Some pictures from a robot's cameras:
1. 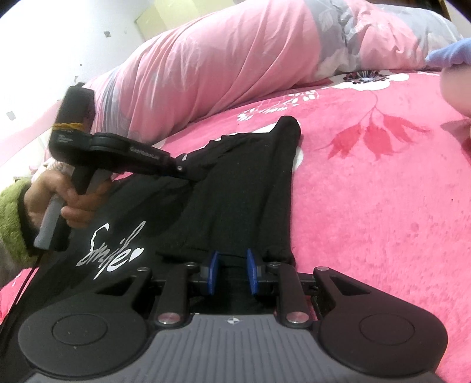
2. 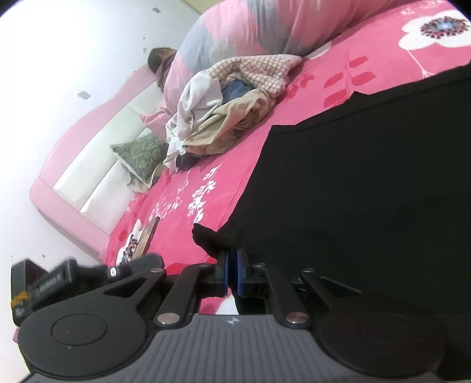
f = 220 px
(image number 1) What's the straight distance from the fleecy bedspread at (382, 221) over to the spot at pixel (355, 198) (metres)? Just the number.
0.034
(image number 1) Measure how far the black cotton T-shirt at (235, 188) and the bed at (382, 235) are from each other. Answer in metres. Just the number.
0.130
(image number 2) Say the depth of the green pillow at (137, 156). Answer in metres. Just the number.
0.908
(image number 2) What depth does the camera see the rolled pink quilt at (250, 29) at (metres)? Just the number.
0.522
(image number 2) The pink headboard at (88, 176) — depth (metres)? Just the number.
0.913
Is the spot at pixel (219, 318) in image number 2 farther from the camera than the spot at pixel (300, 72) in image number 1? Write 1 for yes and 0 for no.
0
